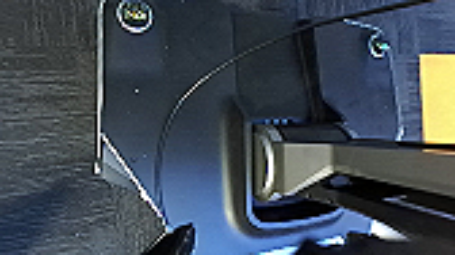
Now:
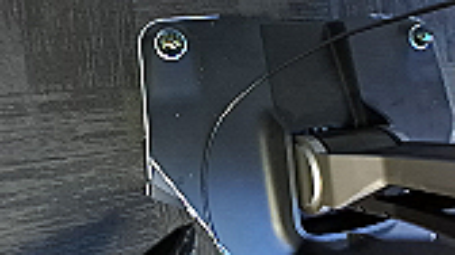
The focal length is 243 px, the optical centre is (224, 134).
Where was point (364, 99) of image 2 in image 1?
[323, 96]
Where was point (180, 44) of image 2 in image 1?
[144, 17]
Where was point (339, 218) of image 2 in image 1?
[289, 209]
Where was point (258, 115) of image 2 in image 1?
[221, 100]
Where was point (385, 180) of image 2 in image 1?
[333, 166]
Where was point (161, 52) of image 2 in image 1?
[123, 22]
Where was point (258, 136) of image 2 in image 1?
[219, 122]
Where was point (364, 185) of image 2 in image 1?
[313, 172]
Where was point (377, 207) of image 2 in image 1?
[321, 193]
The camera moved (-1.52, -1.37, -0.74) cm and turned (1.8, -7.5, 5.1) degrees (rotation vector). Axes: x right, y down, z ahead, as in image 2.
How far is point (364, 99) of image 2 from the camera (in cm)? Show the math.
Same point in image 1: (323, 96)
Lens distortion: small
Corrected for the turn = (323, 96) rotated by (-1.8, 7.5, -5.1) degrees = (358, 91)
Shift in y = 91 - 99 = -8 px, too small to triangulate
Estimated depth ≈ 49.9 cm
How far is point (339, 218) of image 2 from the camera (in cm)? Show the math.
Same point in image 1: (289, 209)
Lens distortion: small
Corrected for the turn = (289, 209) rotated by (-1.8, 7.5, -5.1) degrees = (333, 213)
Shift in x = 333 - 339 = -6 px, too small to triangulate
Estimated depth ≈ 45.5 cm
